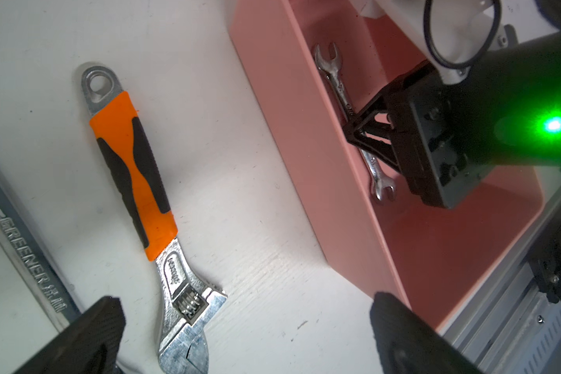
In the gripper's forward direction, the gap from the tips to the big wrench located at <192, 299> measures 5.5 cm.
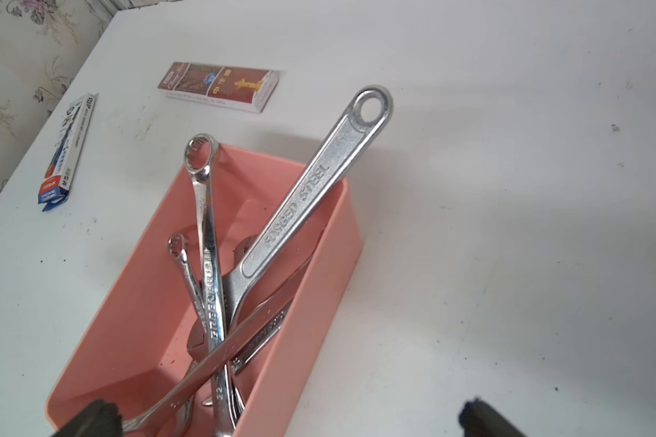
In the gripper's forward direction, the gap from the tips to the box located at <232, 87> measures 40.7 cm.
